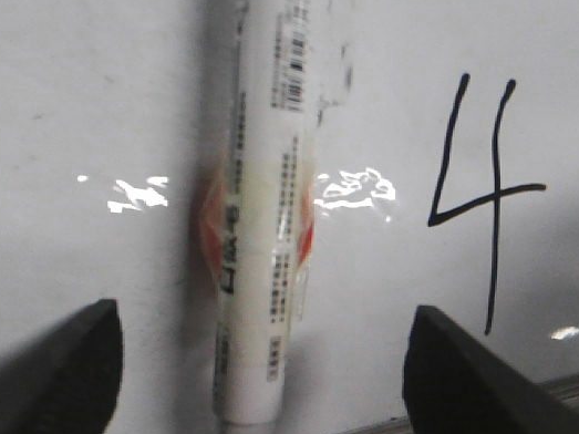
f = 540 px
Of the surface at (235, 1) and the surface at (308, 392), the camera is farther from the surface at (308, 392).
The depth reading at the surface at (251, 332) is 5 inches.
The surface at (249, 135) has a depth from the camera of 4 inches.
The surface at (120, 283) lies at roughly 5 inches from the camera.
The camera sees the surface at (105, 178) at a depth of 5 inches.
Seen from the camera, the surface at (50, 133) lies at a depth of 4 inches.
